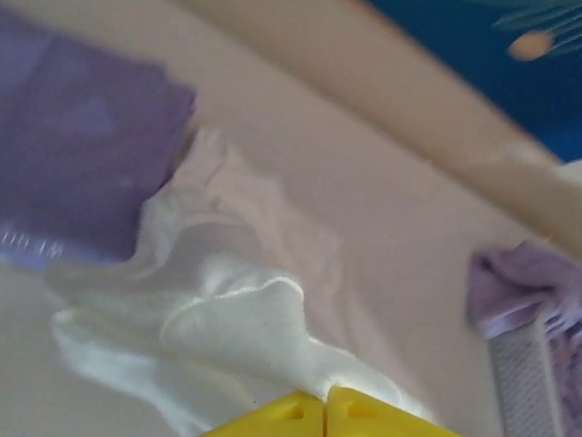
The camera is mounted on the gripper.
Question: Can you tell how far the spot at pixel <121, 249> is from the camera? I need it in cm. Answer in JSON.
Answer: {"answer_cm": 39.2}

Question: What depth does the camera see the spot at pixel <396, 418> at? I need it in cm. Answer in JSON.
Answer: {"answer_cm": 7.4}

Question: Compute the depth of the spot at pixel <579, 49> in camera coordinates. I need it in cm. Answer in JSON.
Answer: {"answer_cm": 45.7}

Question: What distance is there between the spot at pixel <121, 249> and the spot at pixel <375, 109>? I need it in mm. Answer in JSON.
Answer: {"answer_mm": 375}

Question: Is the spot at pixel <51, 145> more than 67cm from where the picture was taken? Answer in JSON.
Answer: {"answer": false}

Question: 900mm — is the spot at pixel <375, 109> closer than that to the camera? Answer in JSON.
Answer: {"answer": true}

